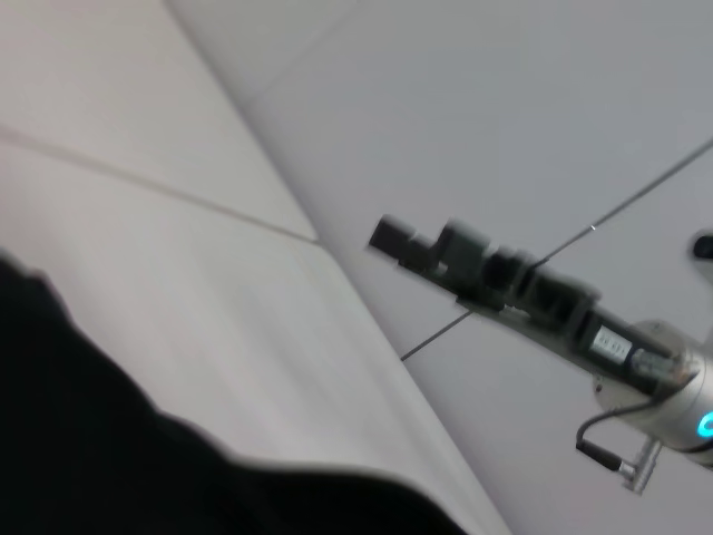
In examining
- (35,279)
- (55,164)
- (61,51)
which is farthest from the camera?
(61,51)

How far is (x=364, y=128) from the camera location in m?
0.801

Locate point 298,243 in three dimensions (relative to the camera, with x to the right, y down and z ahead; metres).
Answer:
(-0.053, -0.029, 0.701)

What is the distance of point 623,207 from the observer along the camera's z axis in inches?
27.54

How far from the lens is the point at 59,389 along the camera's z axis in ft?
0.874

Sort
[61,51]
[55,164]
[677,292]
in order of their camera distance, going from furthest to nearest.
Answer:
[677,292]
[61,51]
[55,164]

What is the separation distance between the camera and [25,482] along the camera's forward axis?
22.3 centimetres

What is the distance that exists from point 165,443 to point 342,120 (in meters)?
0.577

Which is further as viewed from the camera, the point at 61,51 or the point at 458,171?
the point at 458,171

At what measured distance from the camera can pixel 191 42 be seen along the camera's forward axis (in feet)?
2.787

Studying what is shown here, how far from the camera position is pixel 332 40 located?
819 millimetres

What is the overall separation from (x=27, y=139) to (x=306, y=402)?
9.48 inches

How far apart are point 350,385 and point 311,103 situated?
399mm

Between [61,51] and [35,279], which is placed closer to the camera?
[35,279]

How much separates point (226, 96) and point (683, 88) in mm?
511

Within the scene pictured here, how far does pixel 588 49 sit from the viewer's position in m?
0.721

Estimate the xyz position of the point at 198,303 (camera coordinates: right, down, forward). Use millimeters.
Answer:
(-95, 21, 431)

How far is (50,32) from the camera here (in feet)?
1.656

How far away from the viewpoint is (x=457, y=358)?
749 mm

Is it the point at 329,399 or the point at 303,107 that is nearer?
the point at 329,399

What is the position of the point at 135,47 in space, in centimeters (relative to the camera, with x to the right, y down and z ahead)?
(-20.4, -21.4, 65.4)

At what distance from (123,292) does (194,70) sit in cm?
48.9

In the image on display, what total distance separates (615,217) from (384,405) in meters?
0.313
